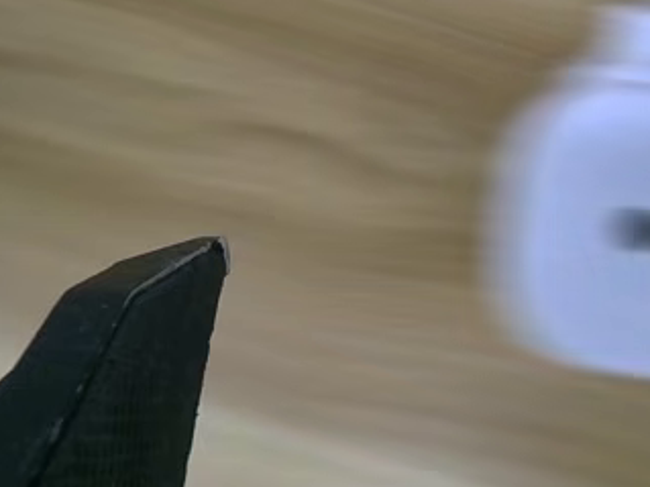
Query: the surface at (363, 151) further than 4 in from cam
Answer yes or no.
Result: yes
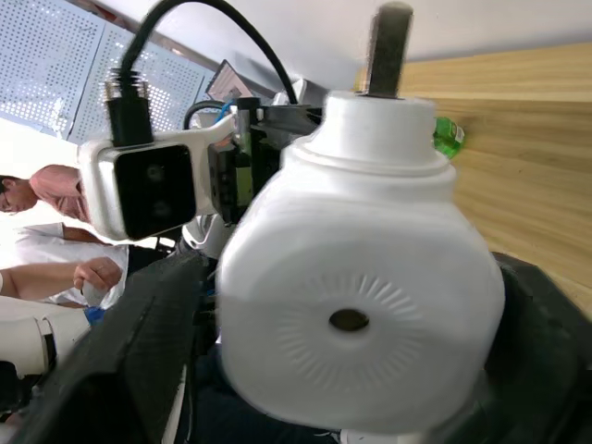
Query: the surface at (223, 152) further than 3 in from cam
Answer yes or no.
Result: yes
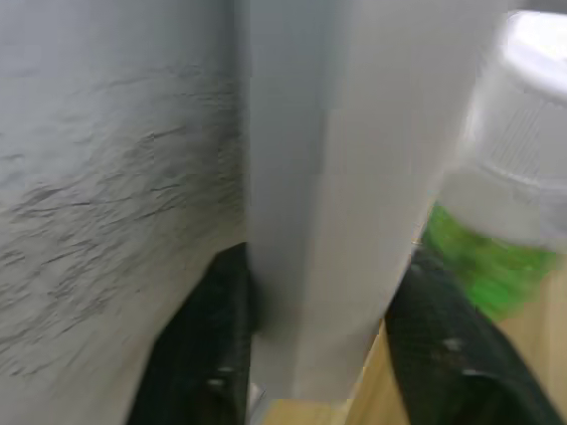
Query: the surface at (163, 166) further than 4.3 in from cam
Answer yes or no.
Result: no
